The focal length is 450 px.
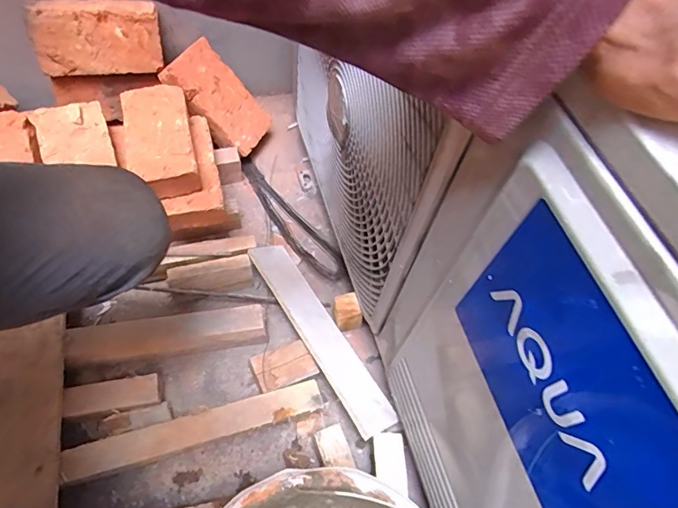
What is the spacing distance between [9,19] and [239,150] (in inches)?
16.05

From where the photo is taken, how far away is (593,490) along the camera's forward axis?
25.2cm

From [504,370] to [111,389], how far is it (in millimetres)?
497

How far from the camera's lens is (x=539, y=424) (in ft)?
0.951

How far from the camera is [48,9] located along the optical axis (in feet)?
2.024

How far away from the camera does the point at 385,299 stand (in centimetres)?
56.6

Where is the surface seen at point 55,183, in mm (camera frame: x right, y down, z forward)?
(-240, -59, 363)

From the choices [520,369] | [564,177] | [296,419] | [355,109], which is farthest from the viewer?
[296,419]

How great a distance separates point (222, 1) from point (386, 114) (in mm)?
210

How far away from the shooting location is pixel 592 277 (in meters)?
0.219

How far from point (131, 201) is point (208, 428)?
1.049 feet

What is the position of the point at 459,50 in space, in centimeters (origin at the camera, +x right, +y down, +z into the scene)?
(5.5, -9.5, 21.6)

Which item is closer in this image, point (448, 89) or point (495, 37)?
point (495, 37)

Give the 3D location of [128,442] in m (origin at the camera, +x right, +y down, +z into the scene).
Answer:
(-0.262, 0.234, 0.540)

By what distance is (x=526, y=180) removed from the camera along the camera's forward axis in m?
0.248

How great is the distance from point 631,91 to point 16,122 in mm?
753

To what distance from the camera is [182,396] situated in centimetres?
63.5

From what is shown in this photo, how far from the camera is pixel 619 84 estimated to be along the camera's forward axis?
189 mm

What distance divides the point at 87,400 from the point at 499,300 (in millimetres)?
530

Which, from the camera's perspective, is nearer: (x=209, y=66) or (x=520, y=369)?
(x=520, y=369)

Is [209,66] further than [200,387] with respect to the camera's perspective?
Yes

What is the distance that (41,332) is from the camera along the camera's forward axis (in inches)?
23.12

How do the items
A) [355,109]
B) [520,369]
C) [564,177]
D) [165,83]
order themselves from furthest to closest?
[165,83]
[355,109]
[520,369]
[564,177]
